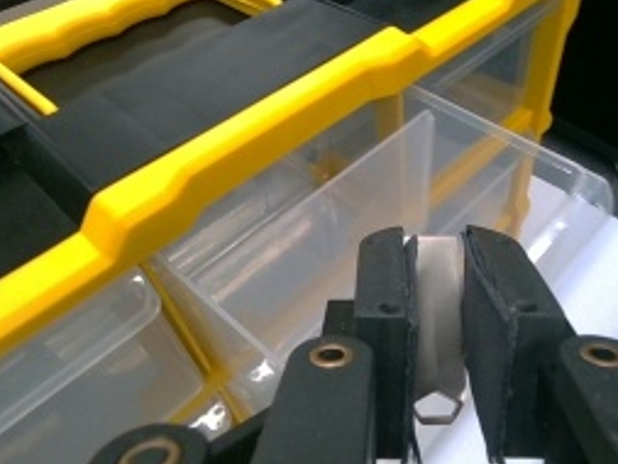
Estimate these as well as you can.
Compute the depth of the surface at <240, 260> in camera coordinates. The camera is 0.174 m from the surface at <240, 260>.
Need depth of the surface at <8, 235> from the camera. That's 0.166 m.
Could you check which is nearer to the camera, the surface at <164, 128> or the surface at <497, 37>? The surface at <164, 128> is closer.
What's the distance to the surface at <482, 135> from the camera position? Around 0.198 m.
